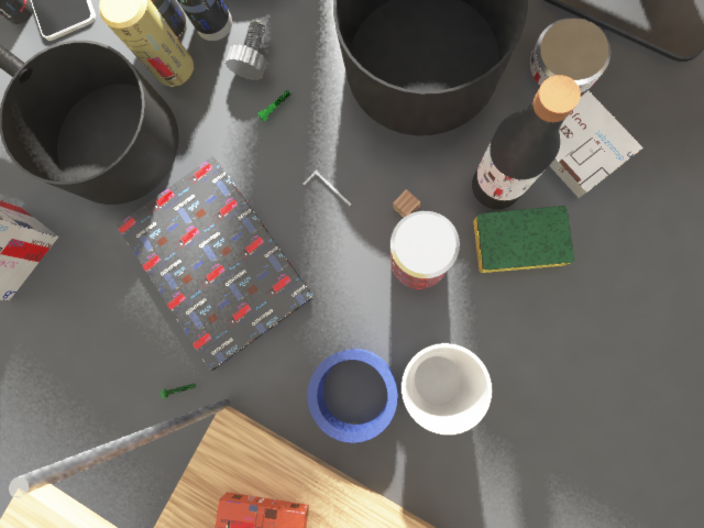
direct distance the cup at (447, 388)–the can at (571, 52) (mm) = 415
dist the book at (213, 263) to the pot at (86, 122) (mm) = 264
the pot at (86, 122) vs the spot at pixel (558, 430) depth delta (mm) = 96
